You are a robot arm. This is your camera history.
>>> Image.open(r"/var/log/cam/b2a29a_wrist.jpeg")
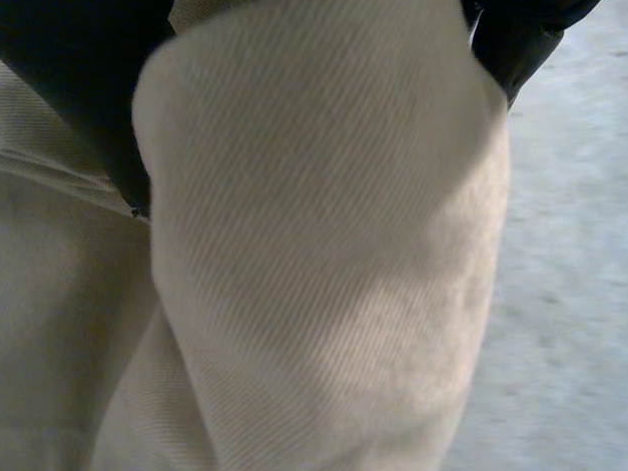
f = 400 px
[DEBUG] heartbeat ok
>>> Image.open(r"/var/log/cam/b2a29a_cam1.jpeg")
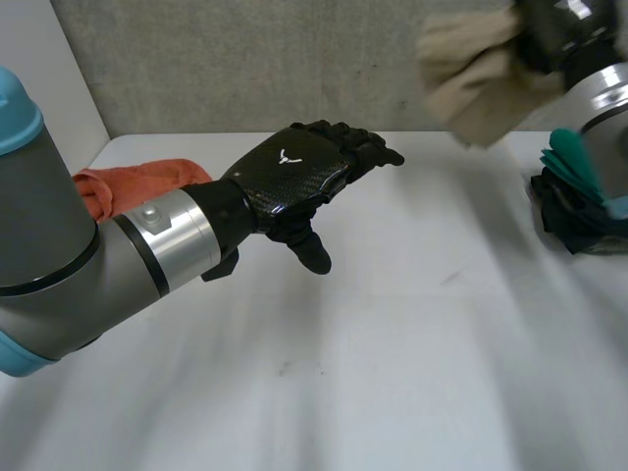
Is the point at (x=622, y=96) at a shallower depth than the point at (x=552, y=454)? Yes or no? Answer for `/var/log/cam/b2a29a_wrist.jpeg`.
no
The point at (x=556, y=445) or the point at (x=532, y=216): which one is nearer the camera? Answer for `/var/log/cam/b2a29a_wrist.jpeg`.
point at (x=556, y=445)
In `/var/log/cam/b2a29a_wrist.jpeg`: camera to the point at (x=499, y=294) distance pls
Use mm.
501
